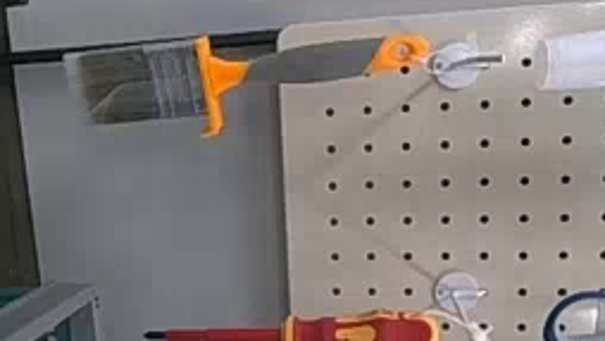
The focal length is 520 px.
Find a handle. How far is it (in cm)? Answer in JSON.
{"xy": [382, 335], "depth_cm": 33.2}
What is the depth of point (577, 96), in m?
0.375
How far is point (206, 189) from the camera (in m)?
0.468
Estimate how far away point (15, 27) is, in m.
0.476
